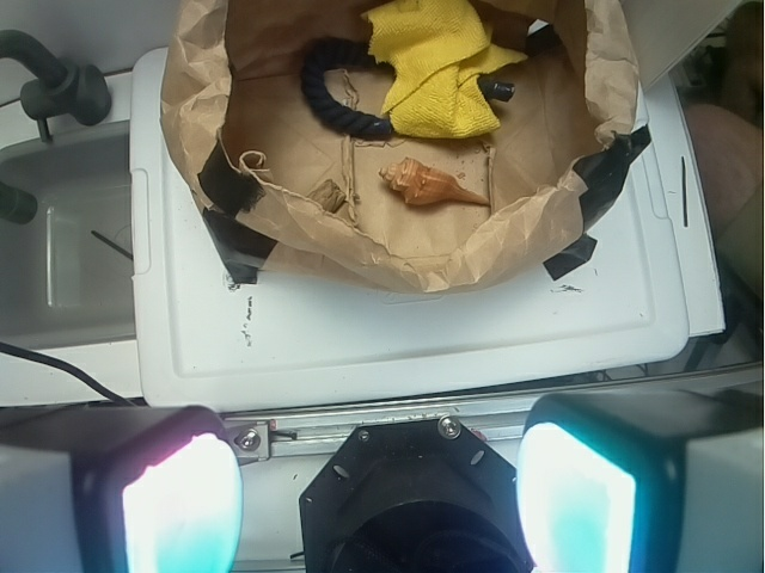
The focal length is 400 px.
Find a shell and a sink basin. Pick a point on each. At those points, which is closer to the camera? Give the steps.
Shell: pixel (430, 183), depth ≈ 26.4 cm
Sink basin: pixel (72, 239), depth ≈ 37.2 cm
Depths: 26.4 < 37.2
Closer: shell
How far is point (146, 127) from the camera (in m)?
0.307
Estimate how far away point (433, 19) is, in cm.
25.5
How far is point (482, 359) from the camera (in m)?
0.274
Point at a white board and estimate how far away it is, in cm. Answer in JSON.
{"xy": [420, 334], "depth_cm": 27.9}
